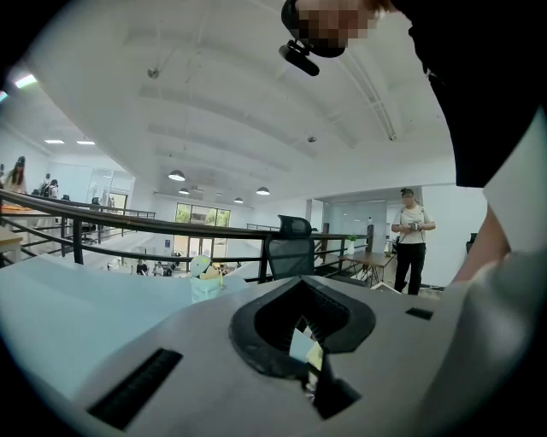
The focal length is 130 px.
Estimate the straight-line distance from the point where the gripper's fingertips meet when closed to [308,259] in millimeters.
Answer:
1005

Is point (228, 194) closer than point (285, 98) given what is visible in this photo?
No

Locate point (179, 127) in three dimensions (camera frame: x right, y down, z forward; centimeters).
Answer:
(-281.4, -264.6, 294.3)

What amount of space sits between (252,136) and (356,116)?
2.972 metres

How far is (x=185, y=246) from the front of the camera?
591.1cm

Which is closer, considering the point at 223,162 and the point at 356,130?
the point at 356,130

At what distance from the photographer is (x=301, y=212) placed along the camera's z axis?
5104 millimetres

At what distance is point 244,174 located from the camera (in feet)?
18.654

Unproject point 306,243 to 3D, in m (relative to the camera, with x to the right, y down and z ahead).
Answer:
(0.296, 0.252, 1.046)

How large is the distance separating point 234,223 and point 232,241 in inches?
37.08

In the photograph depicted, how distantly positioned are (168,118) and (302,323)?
15.901ft

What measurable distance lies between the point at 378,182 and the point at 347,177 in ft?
3.176

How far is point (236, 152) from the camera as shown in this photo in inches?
167.10

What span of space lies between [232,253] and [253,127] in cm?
507.4

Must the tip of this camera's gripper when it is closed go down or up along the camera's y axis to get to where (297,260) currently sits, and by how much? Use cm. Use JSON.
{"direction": "down", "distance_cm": 30.1}

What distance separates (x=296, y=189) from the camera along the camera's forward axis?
17.263 feet

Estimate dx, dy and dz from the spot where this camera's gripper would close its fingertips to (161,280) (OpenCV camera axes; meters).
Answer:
(-0.525, 0.259, 0.338)

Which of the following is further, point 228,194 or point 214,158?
point 228,194

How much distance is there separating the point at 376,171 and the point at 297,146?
8.414ft

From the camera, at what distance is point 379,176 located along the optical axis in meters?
2.901

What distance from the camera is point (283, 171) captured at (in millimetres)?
5451

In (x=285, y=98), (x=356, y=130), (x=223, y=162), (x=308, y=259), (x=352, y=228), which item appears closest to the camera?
(x=308, y=259)

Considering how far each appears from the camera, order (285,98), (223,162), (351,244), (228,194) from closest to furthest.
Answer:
(351,244), (285,98), (223,162), (228,194)

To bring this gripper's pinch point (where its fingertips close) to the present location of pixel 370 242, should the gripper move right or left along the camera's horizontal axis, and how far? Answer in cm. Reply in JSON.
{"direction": "right", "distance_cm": 236.3}

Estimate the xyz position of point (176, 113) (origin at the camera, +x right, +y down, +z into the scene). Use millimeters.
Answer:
(-2532, -2706, 2392)

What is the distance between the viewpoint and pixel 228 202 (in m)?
6.317

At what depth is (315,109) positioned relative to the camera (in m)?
2.367
